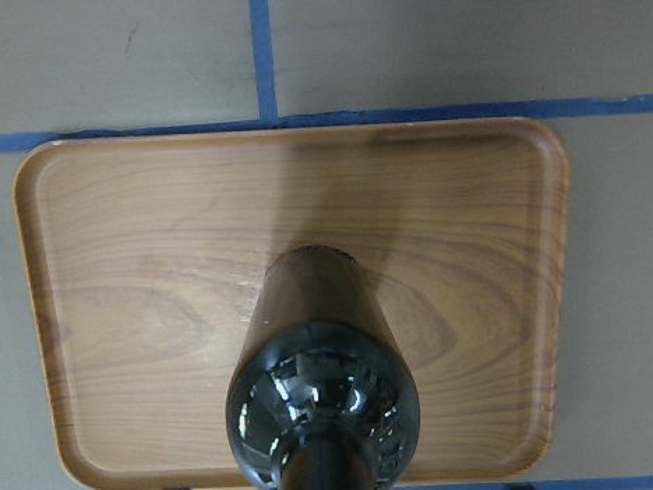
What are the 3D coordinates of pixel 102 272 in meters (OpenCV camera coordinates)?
(-0.131, 0.016, 0.378)

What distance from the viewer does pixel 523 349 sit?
0.40 meters

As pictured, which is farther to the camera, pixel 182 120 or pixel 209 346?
pixel 209 346

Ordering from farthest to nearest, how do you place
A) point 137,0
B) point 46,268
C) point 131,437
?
1. point 131,437
2. point 46,268
3. point 137,0

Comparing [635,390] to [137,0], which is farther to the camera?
[635,390]

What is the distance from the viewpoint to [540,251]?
38.1 centimetres

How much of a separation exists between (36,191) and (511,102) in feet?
0.88

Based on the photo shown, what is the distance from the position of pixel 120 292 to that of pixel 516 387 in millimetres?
246

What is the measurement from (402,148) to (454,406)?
0.16 metres

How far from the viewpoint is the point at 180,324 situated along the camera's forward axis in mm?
387

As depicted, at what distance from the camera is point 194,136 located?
361 mm

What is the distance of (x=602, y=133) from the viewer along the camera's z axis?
14.49 inches

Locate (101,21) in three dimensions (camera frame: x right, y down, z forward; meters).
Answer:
(-0.119, -0.118, 0.348)

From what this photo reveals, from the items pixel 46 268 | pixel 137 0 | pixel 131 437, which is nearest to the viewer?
pixel 137 0

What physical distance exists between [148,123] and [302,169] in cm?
8.8

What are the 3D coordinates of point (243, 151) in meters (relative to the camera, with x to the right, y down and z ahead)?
(-0.046, -0.052, 0.364)

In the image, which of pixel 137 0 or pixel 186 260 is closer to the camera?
pixel 137 0

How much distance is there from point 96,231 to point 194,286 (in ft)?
0.21

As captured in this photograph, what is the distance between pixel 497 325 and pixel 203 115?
210mm

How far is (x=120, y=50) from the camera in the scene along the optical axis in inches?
13.85

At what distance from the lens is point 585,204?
37.8 cm

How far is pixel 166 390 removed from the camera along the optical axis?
15.63 inches

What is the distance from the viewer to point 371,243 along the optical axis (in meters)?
0.38
